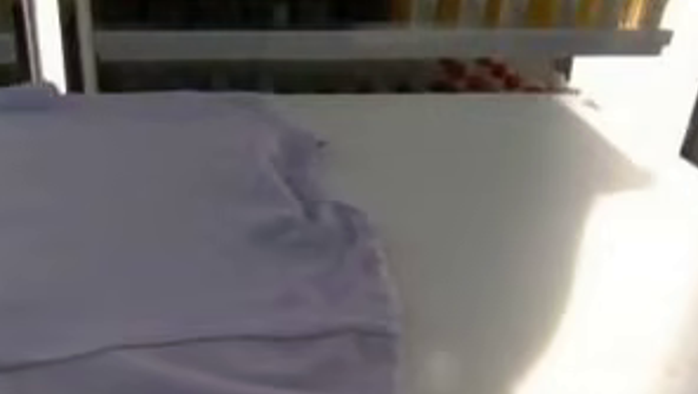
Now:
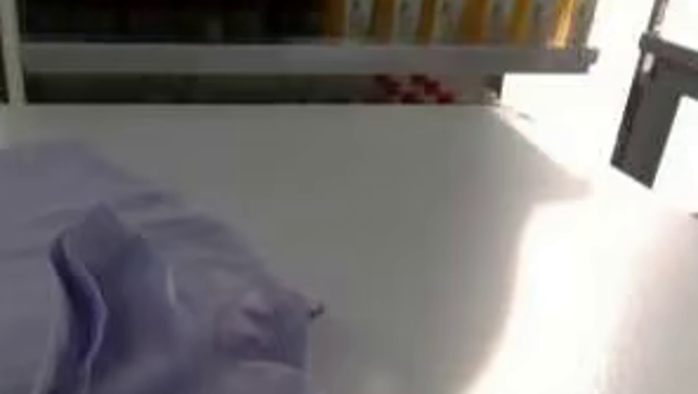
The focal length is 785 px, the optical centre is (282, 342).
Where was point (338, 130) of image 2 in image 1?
[404, 121]
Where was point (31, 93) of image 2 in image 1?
[104, 81]
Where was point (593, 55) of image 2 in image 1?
[666, 37]
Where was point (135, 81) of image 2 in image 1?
[203, 67]
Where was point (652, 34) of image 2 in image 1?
out of view
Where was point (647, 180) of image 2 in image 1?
out of view
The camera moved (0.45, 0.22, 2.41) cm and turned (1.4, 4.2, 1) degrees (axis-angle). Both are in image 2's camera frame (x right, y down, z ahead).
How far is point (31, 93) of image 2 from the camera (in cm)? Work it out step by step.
Same point in image 1: (104, 81)
Lens distortion: small
Without the rotation = (104, 81) rotated by (-1.4, -4.2, -1) degrees = (40, 101)
Disparity in x = 40 - 31 = 9 px, too small to triangulate
Depth ≈ 120.8 cm
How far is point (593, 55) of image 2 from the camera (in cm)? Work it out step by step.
Same point in image 1: (666, 37)
Lens distortion: small
Without the rotation = (666, 37) rotated by (-1.4, -4.2, -1) degrees = (589, 62)
Disparity in y = 62 - 55 = 7 px, too small to triangulate
Depth ≈ 123.9 cm
